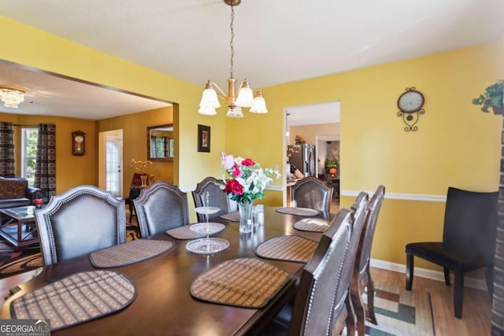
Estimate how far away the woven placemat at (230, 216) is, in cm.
213.7
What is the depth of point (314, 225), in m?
1.861
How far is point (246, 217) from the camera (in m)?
1.697
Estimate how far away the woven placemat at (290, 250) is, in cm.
134.9
